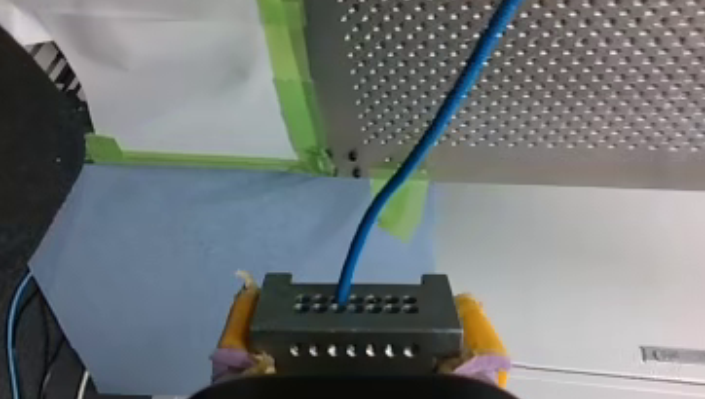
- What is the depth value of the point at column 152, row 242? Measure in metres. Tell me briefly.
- Somewhere near 0.891 m.
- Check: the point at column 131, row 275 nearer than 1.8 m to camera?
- yes
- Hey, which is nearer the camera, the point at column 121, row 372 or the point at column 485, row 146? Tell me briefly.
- Closer: the point at column 485, row 146
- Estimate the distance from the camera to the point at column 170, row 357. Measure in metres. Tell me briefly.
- Somewhere near 1.026 m.
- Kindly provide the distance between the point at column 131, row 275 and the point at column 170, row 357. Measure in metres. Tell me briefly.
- Looks like 0.187 m.
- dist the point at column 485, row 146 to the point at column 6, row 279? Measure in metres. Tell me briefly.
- ~0.552 m
